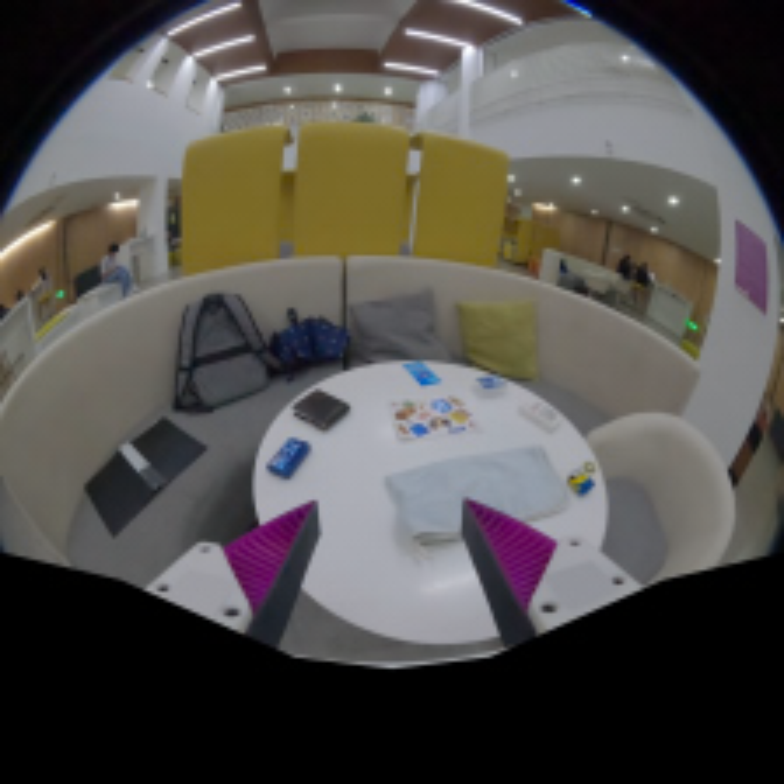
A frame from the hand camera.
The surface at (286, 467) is 2 centimeters above the table.
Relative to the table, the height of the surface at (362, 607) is 0 centimeters.
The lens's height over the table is 47 centimeters.
